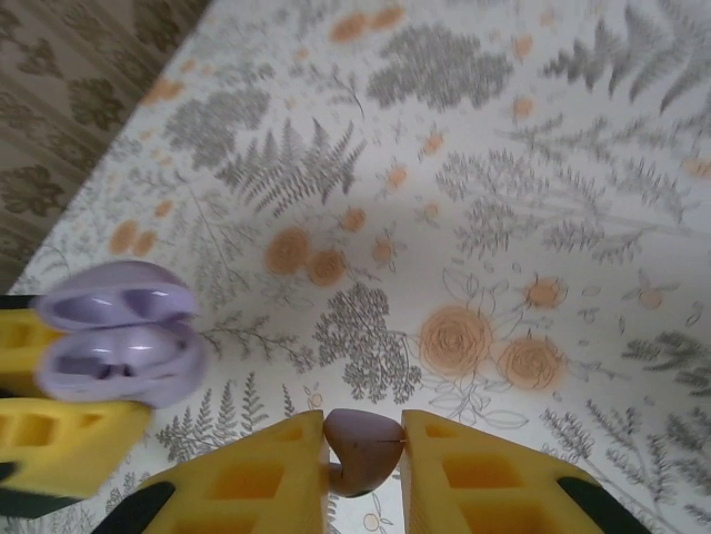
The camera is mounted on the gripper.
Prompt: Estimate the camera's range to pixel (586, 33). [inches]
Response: Estimated at 11.5 inches.

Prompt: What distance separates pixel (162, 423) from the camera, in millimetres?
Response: The depth is 313 millimetres.

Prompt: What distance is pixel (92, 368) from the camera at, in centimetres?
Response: About 13.5 centimetres from the camera.

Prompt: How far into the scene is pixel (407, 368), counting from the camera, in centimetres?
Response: Around 24.9 centimetres.

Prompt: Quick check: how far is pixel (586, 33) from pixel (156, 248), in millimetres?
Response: Around 389 millimetres.

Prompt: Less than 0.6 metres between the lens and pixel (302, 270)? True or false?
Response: True

